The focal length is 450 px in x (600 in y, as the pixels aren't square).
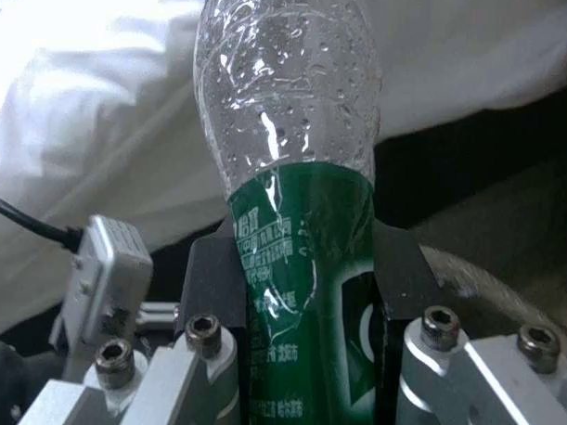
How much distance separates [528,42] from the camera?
545 millimetres

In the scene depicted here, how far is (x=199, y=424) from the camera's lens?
8.0 centimetres

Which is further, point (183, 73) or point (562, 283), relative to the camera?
point (562, 283)

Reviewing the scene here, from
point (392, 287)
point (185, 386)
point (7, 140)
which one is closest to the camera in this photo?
point (185, 386)

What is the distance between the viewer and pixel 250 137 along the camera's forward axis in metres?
0.111

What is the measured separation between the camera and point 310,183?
0.338 feet

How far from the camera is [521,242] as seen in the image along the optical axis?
2.637 feet

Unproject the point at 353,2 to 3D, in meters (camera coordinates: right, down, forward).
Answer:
(0.019, -0.043, 0.126)

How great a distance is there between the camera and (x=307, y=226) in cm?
10.2

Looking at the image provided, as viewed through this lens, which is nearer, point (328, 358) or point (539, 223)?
point (328, 358)

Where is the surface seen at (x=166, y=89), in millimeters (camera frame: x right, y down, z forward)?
(-122, -96, 464)

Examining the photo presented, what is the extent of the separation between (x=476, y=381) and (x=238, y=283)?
54 millimetres

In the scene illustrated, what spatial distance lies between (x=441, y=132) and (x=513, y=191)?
0.196 metres

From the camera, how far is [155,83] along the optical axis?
0.459 m

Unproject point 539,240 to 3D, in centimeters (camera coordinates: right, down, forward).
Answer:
(45.1, 3.8, 81.9)

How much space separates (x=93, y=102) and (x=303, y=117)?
41.2 cm

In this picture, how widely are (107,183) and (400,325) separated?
1.480 feet

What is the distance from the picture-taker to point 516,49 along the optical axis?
1.794ft

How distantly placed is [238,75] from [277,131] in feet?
0.058

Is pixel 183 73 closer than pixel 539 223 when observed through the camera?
Yes

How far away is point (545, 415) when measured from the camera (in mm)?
67

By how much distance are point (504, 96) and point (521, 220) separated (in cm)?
27.4

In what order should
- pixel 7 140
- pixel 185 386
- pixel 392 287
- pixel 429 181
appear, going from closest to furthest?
1. pixel 185 386
2. pixel 392 287
3. pixel 7 140
4. pixel 429 181
